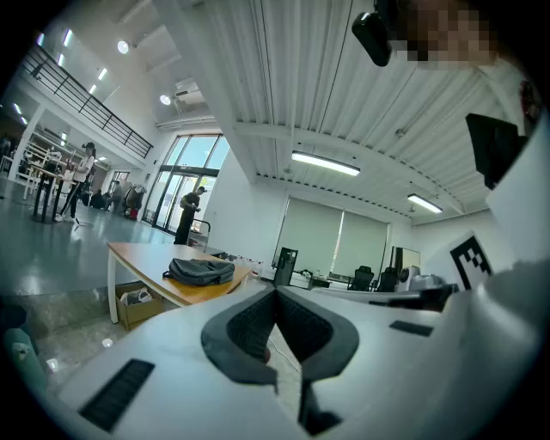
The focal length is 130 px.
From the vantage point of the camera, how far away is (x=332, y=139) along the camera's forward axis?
172.7 centimetres

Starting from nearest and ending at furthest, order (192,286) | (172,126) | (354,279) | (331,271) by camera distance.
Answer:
(192,286)
(354,279)
(331,271)
(172,126)

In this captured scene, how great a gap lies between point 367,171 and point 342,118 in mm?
1375

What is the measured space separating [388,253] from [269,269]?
12.486ft

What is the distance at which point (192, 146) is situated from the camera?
180.15 inches

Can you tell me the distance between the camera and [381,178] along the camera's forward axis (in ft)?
7.333

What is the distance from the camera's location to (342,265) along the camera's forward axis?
11.446 ft

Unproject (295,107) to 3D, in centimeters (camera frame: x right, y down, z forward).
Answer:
(25.9, -140.3, 127.6)

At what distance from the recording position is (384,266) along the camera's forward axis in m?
3.278

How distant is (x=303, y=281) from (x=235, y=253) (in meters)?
2.021

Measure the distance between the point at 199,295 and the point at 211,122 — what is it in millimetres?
6122

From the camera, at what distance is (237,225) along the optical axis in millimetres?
3669

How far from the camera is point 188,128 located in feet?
14.172

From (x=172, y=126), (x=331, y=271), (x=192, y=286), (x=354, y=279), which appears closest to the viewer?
(x=192, y=286)

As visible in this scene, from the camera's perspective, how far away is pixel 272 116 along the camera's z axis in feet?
5.463

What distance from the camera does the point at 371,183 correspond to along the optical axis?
2.543 metres

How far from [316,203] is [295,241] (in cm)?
132.6

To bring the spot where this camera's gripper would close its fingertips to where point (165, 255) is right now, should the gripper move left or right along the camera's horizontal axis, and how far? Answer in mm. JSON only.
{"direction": "left", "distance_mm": 955}

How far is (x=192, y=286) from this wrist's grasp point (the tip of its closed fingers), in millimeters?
782

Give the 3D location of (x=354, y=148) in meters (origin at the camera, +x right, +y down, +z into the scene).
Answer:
(1.274, -1.173, 1.701)

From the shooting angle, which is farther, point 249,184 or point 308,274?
point 249,184

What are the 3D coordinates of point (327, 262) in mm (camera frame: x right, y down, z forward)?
(1569, 1185, 3537)

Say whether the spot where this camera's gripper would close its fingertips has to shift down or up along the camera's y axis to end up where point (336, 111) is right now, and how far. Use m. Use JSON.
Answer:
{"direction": "up", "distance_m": 1.522}

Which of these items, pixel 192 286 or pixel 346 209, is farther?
pixel 346 209

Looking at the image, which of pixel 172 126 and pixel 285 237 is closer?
pixel 285 237

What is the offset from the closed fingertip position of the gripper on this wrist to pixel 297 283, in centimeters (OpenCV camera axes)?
(62.7, 159.0, 315.0)

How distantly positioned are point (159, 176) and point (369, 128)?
7.090 metres
